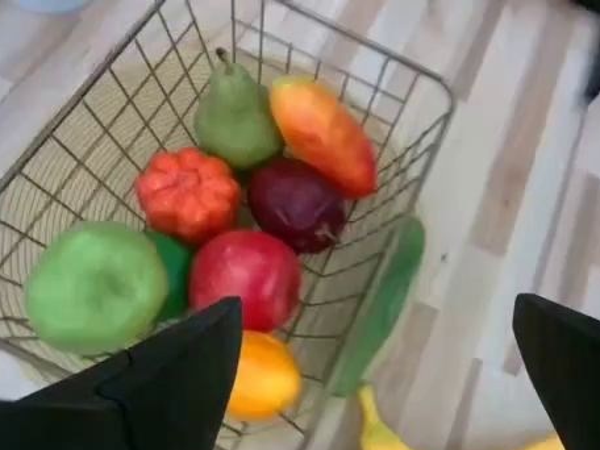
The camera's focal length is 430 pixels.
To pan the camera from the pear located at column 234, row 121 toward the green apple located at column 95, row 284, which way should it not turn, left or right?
right
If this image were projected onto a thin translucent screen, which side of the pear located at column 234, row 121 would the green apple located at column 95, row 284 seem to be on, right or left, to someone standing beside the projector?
left
